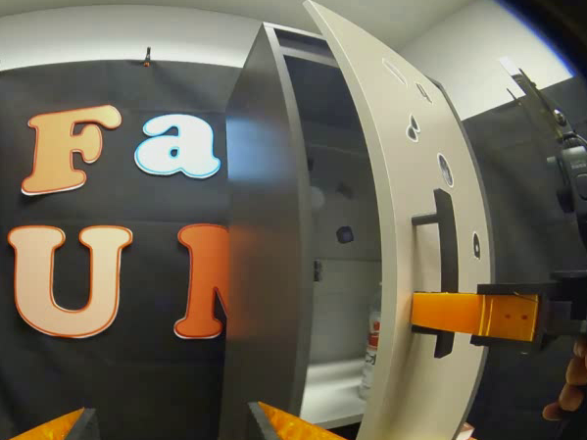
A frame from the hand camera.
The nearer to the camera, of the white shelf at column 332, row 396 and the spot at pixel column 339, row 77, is the white shelf at column 332, row 396.
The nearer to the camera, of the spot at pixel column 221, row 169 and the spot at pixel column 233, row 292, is the spot at pixel column 233, row 292.
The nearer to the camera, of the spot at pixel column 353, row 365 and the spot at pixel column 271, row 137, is the spot at pixel column 271, row 137.
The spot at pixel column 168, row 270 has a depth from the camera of 63 centimetres.
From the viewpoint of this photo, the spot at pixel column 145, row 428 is 52 centimetres away.
